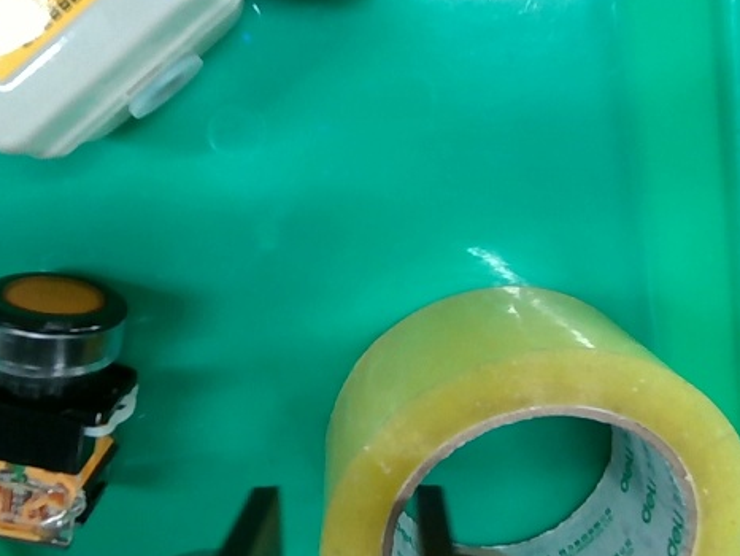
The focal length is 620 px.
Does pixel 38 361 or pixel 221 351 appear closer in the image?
pixel 38 361

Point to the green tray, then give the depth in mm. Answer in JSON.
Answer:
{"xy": [350, 218], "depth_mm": 172}

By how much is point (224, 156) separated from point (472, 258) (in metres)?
0.074

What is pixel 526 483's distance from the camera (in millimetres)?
200

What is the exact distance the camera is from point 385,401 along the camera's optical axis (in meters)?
0.150

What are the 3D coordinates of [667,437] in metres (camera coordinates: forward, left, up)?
(0.143, -0.071, -0.038)

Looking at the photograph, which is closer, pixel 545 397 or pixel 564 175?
pixel 545 397

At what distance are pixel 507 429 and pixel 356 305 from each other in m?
0.064

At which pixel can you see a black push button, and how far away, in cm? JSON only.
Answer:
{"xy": [40, 394], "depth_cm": 15.5}

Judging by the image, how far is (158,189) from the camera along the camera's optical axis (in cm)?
16.7

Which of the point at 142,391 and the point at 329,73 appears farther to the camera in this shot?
the point at 142,391

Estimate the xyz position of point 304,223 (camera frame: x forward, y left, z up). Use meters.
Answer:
(0.172, 0.018, 0.015)

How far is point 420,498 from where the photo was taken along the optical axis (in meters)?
0.153

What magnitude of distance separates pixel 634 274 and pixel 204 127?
0.425 feet

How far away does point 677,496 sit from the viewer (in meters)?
0.156

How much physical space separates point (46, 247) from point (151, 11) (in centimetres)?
8.5

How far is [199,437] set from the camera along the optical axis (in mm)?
188

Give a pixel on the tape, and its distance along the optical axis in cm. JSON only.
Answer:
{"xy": [508, 353], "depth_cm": 14.2}

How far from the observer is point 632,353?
146mm

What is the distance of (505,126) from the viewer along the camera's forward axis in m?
0.167
